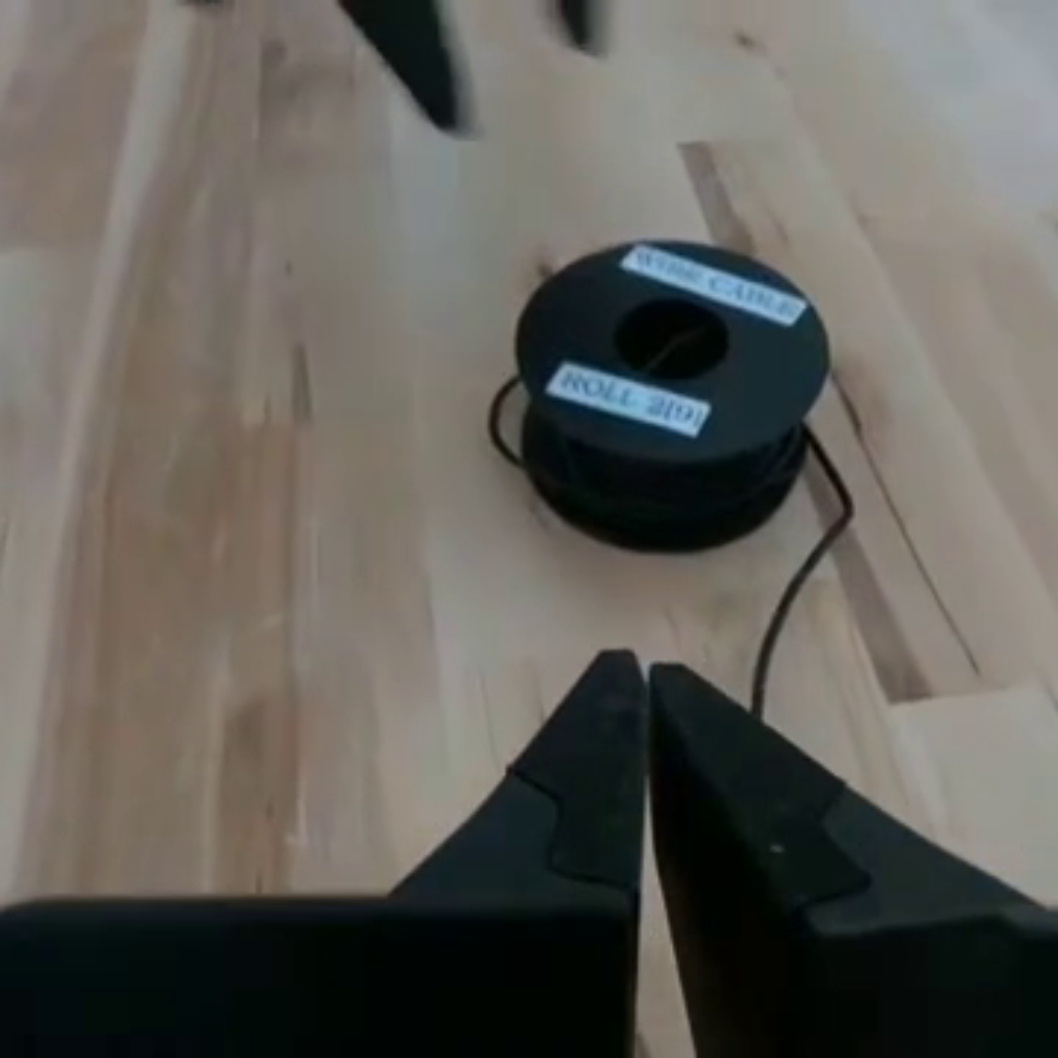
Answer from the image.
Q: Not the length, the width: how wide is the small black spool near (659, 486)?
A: 5.9cm
